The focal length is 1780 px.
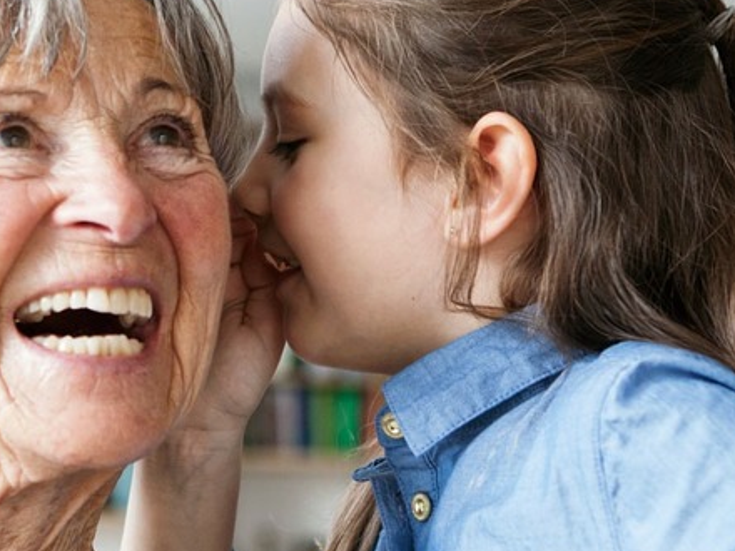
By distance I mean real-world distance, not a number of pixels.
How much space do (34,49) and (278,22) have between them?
50 centimetres

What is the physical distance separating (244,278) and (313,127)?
171 mm

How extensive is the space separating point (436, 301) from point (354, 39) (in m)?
0.25

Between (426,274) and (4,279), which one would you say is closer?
(4,279)

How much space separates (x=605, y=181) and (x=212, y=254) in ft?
1.33

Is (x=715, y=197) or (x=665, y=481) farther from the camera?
(x=715, y=197)

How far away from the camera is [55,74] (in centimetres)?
131

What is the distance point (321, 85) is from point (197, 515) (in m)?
0.43

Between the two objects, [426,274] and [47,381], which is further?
[426,274]

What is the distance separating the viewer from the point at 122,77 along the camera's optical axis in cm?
134

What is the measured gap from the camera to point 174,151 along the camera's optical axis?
4.58 feet

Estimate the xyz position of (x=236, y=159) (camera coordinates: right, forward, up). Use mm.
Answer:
(-121, 1637, 107)

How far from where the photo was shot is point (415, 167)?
1.63m

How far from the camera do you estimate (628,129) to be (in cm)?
163

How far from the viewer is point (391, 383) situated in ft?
5.31

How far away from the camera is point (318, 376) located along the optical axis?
736 centimetres

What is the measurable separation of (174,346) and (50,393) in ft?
0.41

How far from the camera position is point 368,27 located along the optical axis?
165cm

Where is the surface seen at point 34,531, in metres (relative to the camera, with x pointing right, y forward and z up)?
(-0.26, 1.37, -0.20)

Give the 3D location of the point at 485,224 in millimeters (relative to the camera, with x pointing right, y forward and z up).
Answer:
(104, 1612, 45)

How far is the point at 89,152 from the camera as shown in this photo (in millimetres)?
1301
